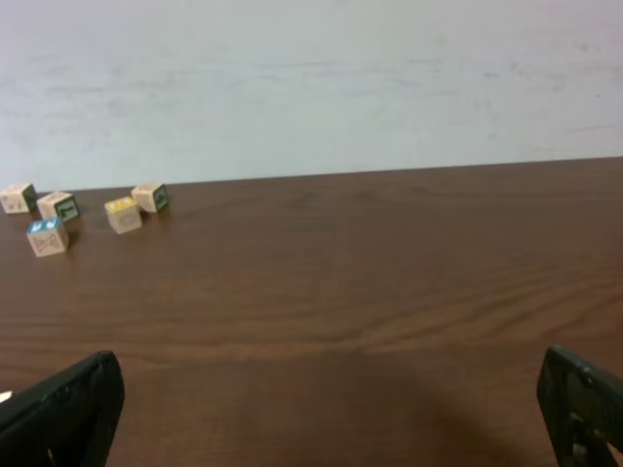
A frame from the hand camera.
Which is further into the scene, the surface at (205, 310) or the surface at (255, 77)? The surface at (255, 77)
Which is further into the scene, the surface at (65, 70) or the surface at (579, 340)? The surface at (65, 70)
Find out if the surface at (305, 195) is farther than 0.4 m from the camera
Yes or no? Yes
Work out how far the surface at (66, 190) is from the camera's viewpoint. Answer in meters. 0.612 m
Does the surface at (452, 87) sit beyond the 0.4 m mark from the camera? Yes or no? Yes
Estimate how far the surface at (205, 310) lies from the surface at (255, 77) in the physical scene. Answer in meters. 0.320 m
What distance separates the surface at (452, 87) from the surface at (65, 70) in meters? 0.500 m
